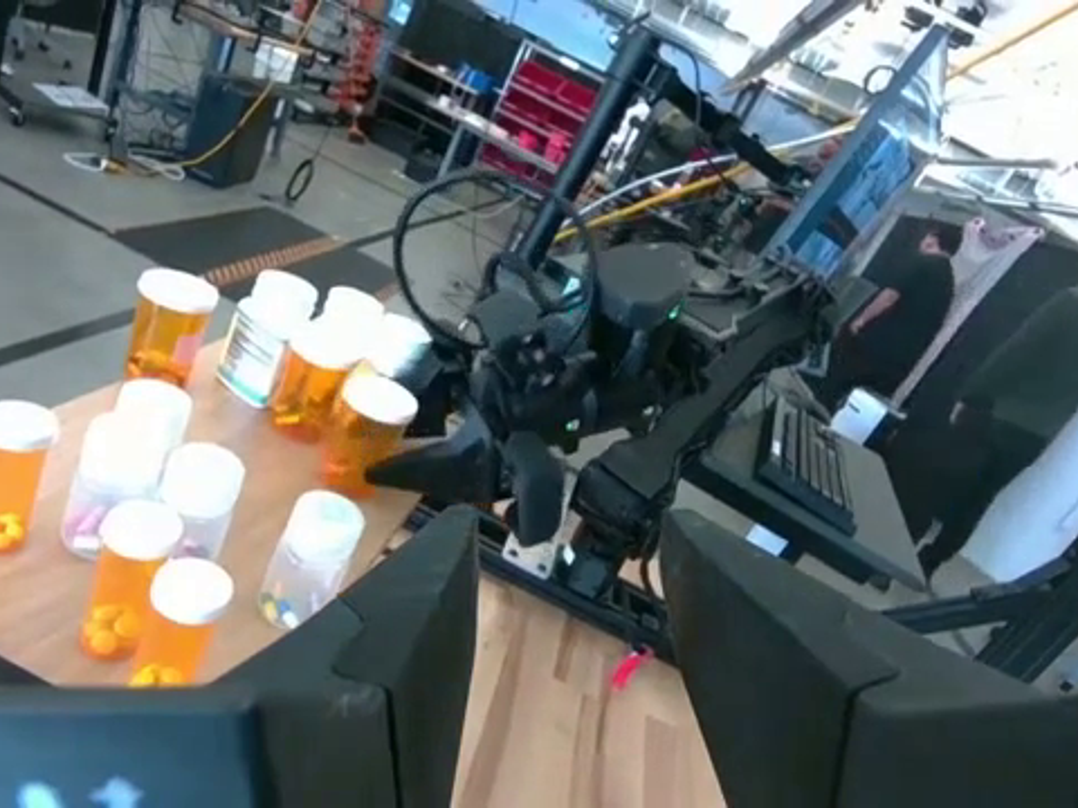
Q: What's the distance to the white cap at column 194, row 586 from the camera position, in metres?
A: 0.255
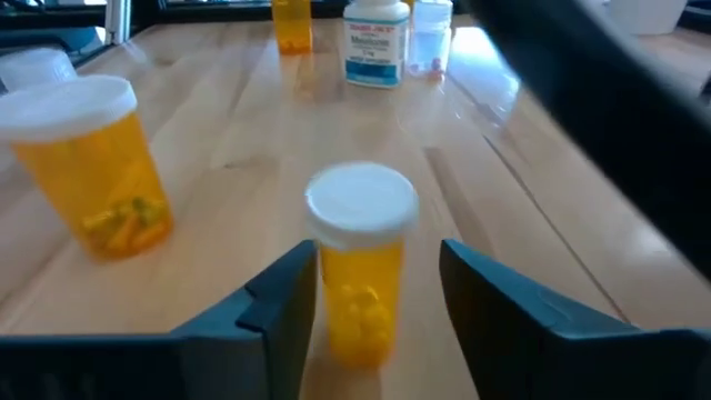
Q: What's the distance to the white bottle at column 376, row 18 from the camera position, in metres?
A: 0.273
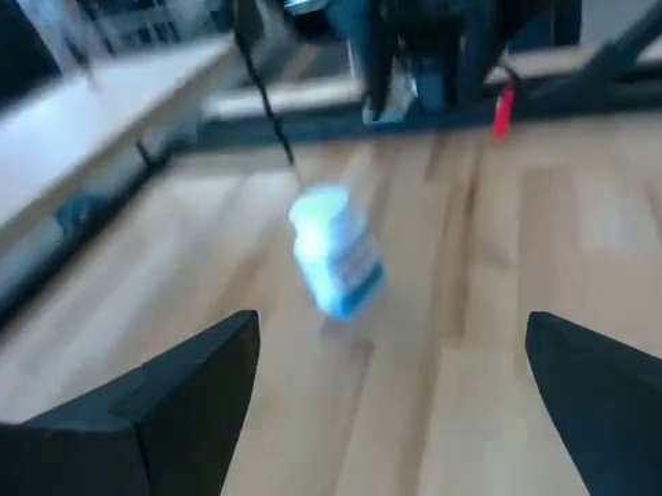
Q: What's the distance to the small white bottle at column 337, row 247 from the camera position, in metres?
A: 0.283
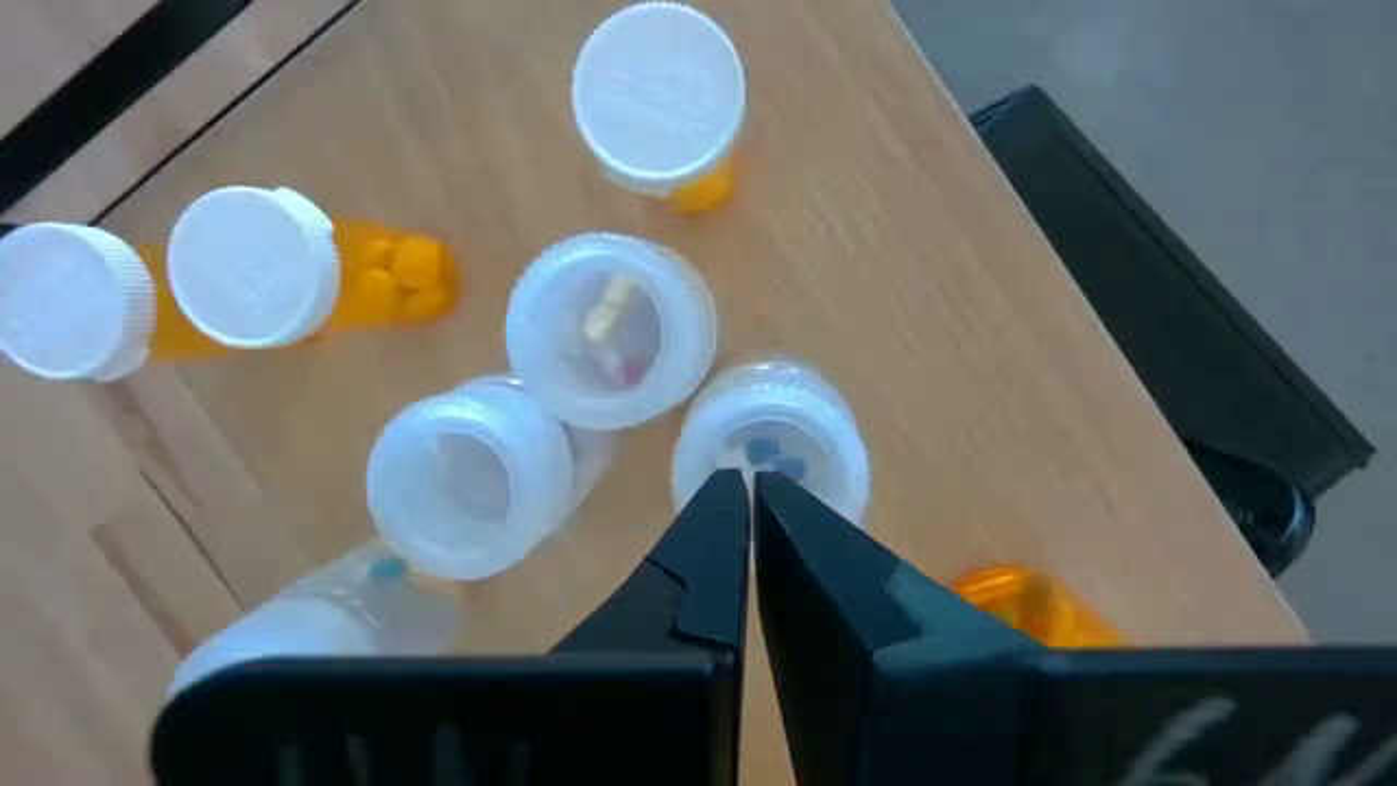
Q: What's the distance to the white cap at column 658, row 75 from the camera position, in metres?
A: 0.111
